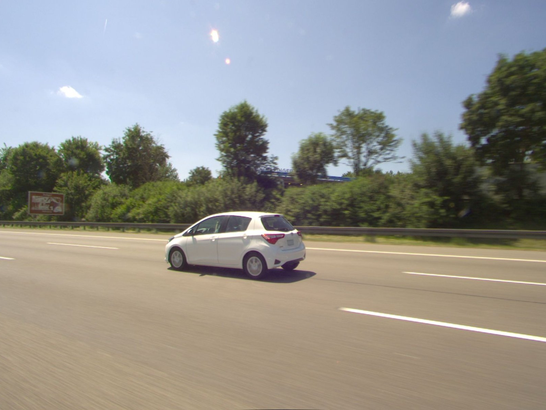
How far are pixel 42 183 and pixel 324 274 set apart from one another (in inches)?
2208

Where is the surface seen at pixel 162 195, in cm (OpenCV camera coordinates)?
(-1086, -88, 3337)

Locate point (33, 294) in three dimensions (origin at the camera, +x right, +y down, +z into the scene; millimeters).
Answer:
(-4425, 1591, 6267)

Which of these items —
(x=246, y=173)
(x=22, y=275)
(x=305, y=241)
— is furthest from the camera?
(x=246, y=173)

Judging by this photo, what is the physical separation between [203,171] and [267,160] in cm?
728

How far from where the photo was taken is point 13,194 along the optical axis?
5391 centimetres

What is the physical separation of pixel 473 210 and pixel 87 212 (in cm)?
3848

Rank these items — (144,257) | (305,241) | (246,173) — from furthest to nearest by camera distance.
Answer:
(246,173), (144,257), (305,241)

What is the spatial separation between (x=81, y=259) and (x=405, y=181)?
800 inches

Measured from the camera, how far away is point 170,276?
791cm

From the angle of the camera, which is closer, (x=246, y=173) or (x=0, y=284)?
(x=0, y=284)

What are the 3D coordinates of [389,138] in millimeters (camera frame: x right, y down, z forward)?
(8613, -4706, 24606)

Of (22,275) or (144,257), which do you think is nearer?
(22,275)

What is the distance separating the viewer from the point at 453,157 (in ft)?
64.3

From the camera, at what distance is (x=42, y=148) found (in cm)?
5287

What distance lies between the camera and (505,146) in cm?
1879

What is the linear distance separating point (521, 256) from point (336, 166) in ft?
60.8

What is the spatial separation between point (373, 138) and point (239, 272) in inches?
819

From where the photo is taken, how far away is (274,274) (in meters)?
8.04

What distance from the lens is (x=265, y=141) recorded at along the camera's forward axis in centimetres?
3171

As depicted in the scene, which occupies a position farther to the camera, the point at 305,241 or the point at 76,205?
the point at 76,205

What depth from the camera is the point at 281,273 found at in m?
7.18

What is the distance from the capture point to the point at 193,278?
7703mm
